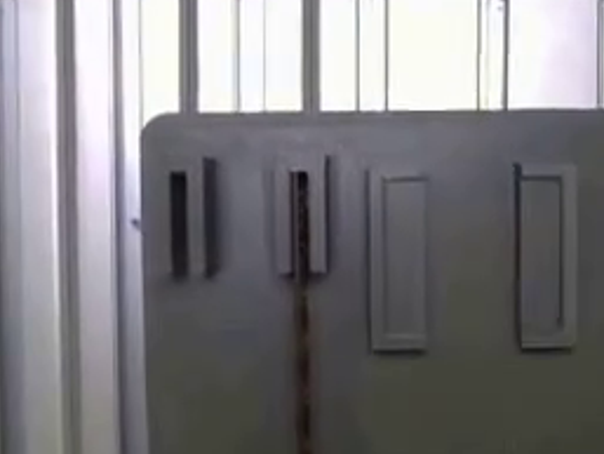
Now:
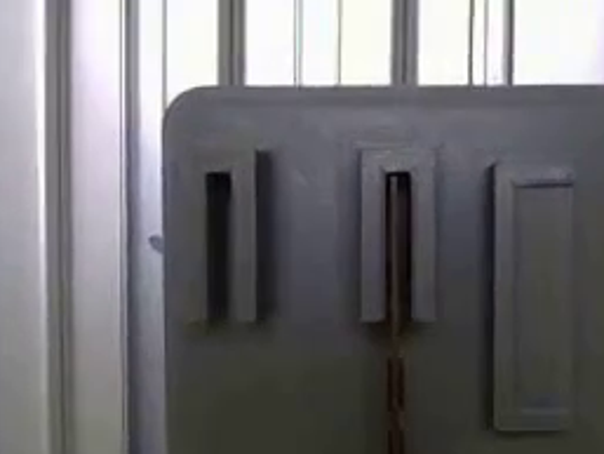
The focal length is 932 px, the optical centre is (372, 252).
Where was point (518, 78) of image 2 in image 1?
[391, 104]
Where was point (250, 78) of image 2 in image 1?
[201, 107]
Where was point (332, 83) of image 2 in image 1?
[259, 109]
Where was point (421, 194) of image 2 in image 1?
[315, 187]
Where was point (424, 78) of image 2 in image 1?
[324, 105]
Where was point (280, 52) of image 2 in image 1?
[223, 88]
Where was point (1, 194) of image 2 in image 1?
[25, 189]
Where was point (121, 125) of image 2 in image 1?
[110, 140]
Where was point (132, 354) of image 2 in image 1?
[120, 302]
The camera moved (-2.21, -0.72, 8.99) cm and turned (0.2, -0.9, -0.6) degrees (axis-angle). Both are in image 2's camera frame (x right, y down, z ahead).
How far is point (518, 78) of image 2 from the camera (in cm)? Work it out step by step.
In image 1: (391, 104)
Lens distortion: small
Corrected for the turn = (391, 104) rotated by (-0.2, 0.9, 0.6) degrees = (407, 108)
Disparity in x = 407 - 518 = -111 px
Pixels from centre = 407 - 372 = 35 px
Depth = (focal length * move right - pixels from centre * move ahead) / disparity = (932 * (-2.21) - 35 * 8.99) / (-111) = (-2059.72 - 314.65) / (-111) = -2374.37 / (-111) = 21.4 cm
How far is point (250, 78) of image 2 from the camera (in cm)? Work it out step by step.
In image 1: (201, 107)
Lens distortion: small
Corrected for the turn = (201, 107) rotated by (-0.2, 0.9, 0.6) degrees = (218, 109)
Disparity in x = 218 - 250 = -32 px
Pixels from centre = 218 - 372 = -154 px
Depth = (focal length * move right - pixels from centre * move ahead) / disparity = (932 * (-2.21) - (-154) * 8.99) / (-32) = (-2059.72 - (-1384.46)) / (-32) = -675.26 / (-32) = 21.1 cm
